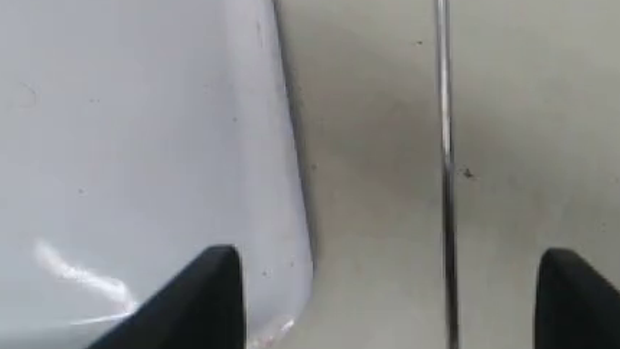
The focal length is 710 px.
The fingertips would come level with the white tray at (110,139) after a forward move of 143 mm.
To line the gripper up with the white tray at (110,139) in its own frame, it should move 104 mm left and 32 mm down.
